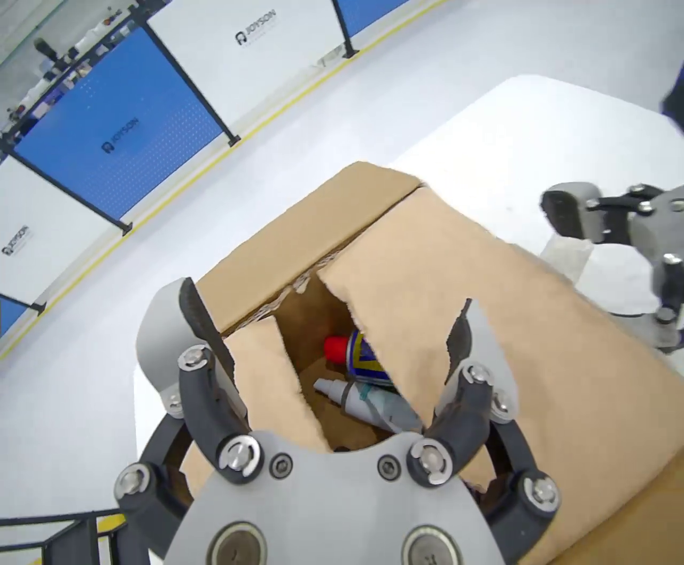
camera to point <400, 551> distance pls Answer: 1.7 inches
Camera distance of point <74, 309>? Answer: 86.9 inches
Depth reading at point <477, 426>? Answer: 2.7 inches
